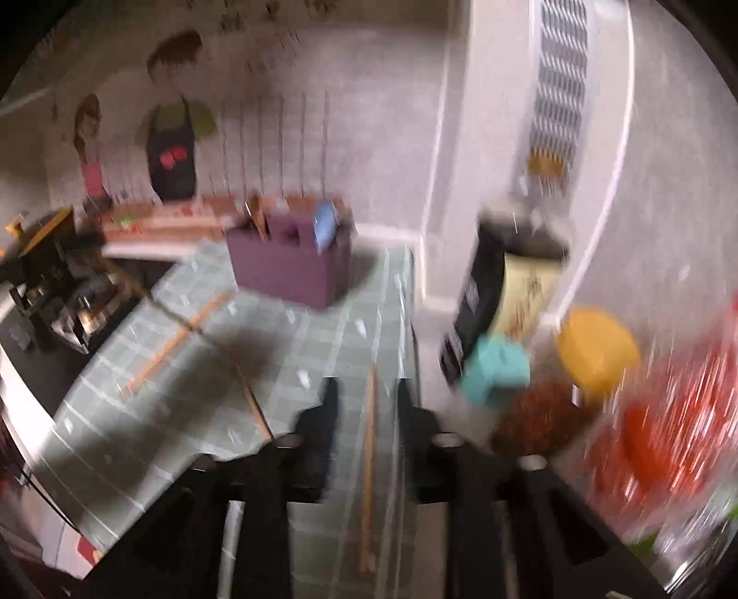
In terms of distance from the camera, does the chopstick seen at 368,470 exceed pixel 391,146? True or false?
False.

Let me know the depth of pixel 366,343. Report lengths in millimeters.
Approx. 367 millimeters.

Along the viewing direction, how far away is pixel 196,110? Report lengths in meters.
Approx. 0.370 meters.

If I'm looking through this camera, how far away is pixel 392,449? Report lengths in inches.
Approx. 10.0 inches.

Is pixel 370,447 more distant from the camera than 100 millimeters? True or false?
True.

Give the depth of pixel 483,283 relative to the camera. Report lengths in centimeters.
Approx. 23.8 centimeters.

